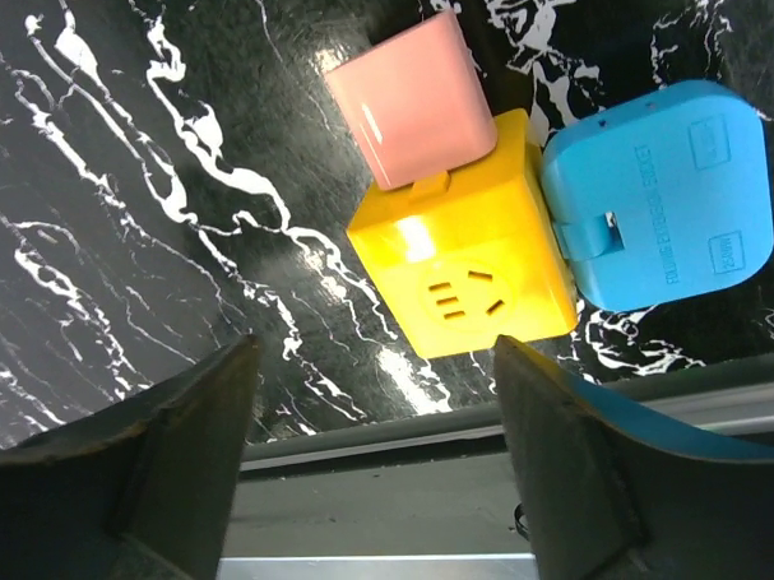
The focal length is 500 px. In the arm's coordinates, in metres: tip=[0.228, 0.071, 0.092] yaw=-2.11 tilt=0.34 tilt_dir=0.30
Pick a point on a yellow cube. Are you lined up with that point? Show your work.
Yellow cube: pixel (458, 249)
Where the gripper would land: (394, 292)
Gap right in the image ≈ 0.020 m
Gap up in the image ≈ 0.021 m
Image right, in the arm's axes = (cos(yaw), sin(yaw)) = (cos(-2.11), sin(-2.11)) = (-0.513, -0.858)
Image up, in the arm's axes = (-sin(yaw), cos(yaw)) = (0.858, -0.513)
Move = gap right × image right + gap up × image up = 0.020 × (-0.513, -0.858) + 0.021 × (0.858, -0.513) = (0.008, -0.028) m
New position = tip + move = (0.228, 0.071) + (0.008, -0.028) = (0.236, 0.043) m
Distance to move = √(0.008² + (-0.028)²) = 0.029 m
Lined up (within 0.02 m)? 0.029 ≥ 0.02, so no
